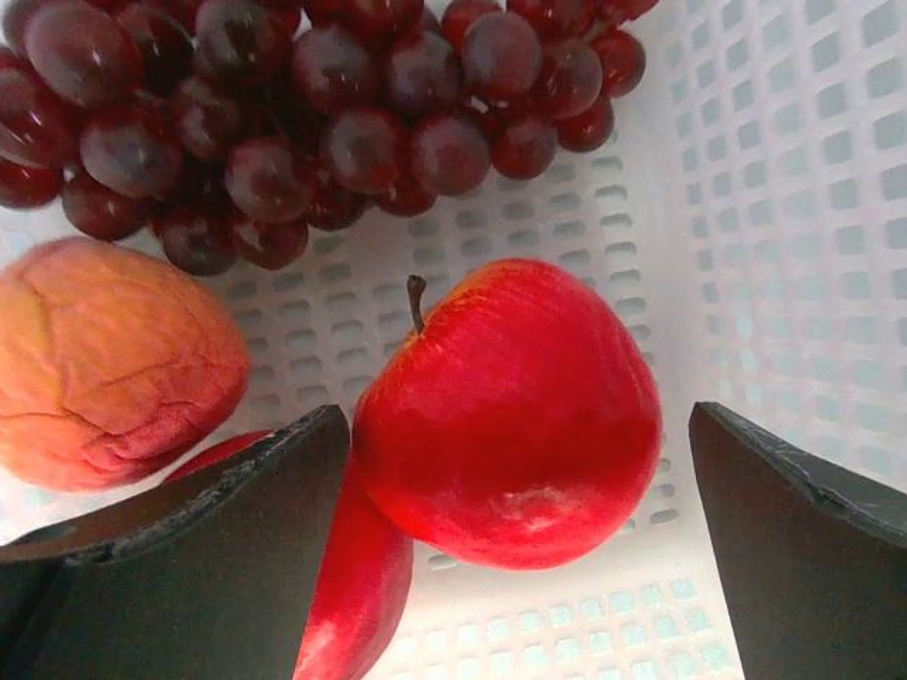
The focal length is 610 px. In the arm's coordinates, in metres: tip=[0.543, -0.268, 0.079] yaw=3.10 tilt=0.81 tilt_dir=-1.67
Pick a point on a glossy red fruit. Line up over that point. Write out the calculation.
Glossy red fruit: pixel (20, 187)
Spot straight below the gripper: (516, 418)
Gap right in the image ≈ -0.131 m
Gap up in the image ≈ 0.059 m
Image right, in the arm's axes = (cos(yaw), sin(yaw)) = (cos(3.10), sin(3.10)) = (-0.999, 0.042)
Image up, in the arm's axes = (-sin(yaw), cos(yaw)) = (-0.042, -0.999)
Move = gap right × image right + gap up × image up = -0.131 × (-0.999, 0.042) + 0.059 × (-0.042, -0.999) = (0.128, -0.064) m
Goal = tip + move = (0.543, -0.268) + (0.128, -0.064) = (0.671, -0.332) m
Distance to move = √(0.128² + (-0.064)²) = 0.143 m
Already lined up (within 0.02 m)? 0.143 ≥ 0.02, so no
